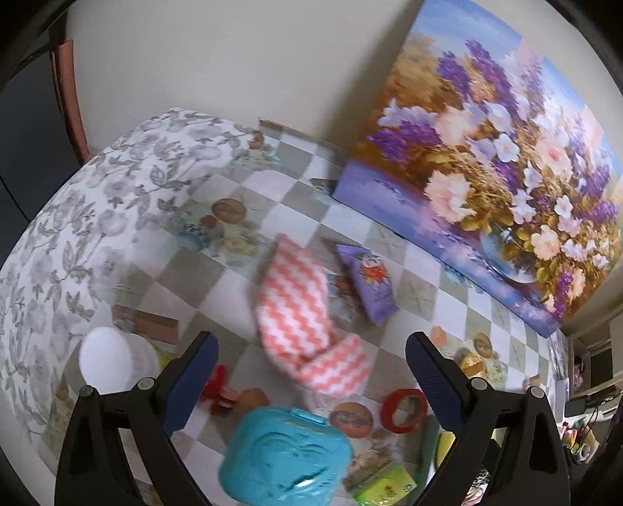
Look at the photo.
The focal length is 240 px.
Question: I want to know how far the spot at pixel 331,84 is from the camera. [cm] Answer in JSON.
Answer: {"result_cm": 31.5}

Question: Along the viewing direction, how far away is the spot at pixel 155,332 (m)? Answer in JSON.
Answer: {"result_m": 0.210}

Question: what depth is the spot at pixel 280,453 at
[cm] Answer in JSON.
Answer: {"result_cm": 11.7}

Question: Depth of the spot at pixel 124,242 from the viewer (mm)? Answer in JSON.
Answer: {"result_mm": 245}

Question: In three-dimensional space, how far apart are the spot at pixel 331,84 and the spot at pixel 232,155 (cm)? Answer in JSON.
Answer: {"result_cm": 21.1}

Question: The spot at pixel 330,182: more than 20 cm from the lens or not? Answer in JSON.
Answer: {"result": true}

